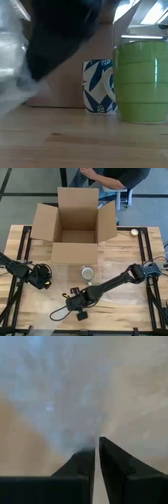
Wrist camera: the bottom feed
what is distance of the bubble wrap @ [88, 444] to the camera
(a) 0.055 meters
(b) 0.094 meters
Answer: (b)
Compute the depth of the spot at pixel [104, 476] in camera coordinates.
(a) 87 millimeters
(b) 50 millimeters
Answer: (a)
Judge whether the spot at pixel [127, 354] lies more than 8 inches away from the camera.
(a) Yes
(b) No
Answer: (b)
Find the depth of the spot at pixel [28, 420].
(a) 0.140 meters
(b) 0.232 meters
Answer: (a)
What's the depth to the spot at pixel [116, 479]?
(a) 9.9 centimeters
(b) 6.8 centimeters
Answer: (b)
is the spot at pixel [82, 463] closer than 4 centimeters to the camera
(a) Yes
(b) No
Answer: (b)
